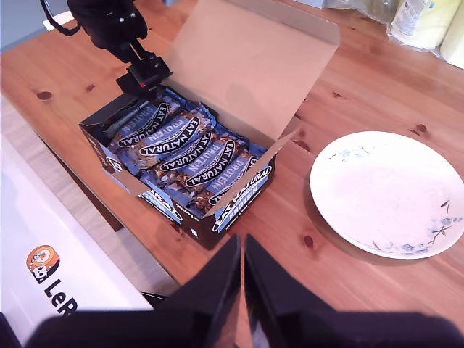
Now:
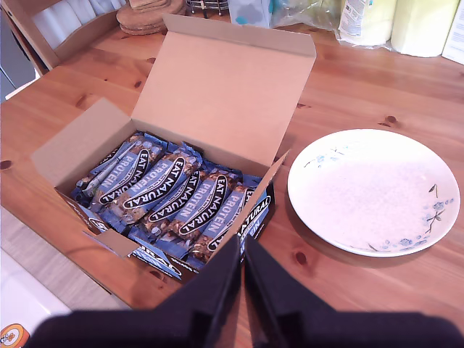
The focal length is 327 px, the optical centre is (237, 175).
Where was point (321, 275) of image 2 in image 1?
[324, 260]
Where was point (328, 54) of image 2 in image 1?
[374, 48]
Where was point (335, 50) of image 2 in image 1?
[382, 45]
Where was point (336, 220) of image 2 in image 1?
[348, 214]
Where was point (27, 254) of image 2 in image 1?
[42, 178]
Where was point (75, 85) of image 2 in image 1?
hidden
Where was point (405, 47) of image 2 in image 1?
[453, 57]
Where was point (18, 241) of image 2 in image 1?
[34, 165]
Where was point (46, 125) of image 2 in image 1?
[88, 64]
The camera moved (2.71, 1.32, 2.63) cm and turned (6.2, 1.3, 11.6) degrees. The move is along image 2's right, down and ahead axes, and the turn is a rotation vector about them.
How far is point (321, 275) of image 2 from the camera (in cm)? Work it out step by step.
In image 1: (324, 260)
Lens distortion: small
With the camera's turn undone = (324, 260) rotated by (-6.2, -1.3, -11.6) degrees = (338, 279)
Shift in x = 338 - 321 = 17 px
Pixels from centre = 338 - 237 = 101 px
Depth = (focal length * move right - pixels from centre * move ahead) / shift = (327 * 2.71 - 101 * 2.63) / 17 = (886.17 - 265.63) / 17 = 620.54 / 17 = 36.5 cm
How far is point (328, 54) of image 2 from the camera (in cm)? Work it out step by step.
In image 1: (374, 48)
Lens distortion: small
With the camera's turn undone = (374, 48) rotated by (-6.2, -1.3, -11.6) degrees = (337, 65)
Shift in y = 65 - 54 = 11 px
Pixels from centre = 65 - 175 = -110 px
Depth = (focal length * move down - pixels from centre * move ahead) / shift = (327 * 1.32 - (-110) * 2.63) / 11 = (431.64 - (-289.3)) / 11 = 720.94 / 11 = 65.5 cm
